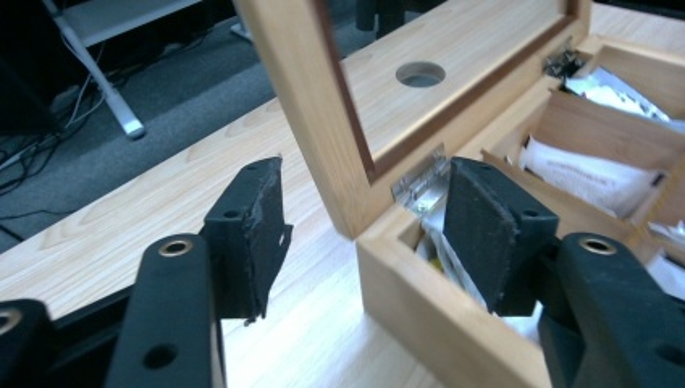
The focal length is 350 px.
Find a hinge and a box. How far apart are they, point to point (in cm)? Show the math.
Hinge: at (419, 189), depth: about 16.3 cm
Box: at (453, 102), depth: about 17.7 cm
Difference in the image plane: about 4.9 cm
Depth difference = 17.7 - 16.3 = 1.4 cm
Distance = sqrt(difference in the image plane^2 + depth difference^2) = sqrt(4.9^2 + 1.4^2) = 5.1 cm
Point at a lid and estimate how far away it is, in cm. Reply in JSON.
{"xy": [364, 147], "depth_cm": 14.0}
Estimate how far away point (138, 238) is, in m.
0.254
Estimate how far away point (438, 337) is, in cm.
14.2
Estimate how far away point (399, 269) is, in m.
0.138
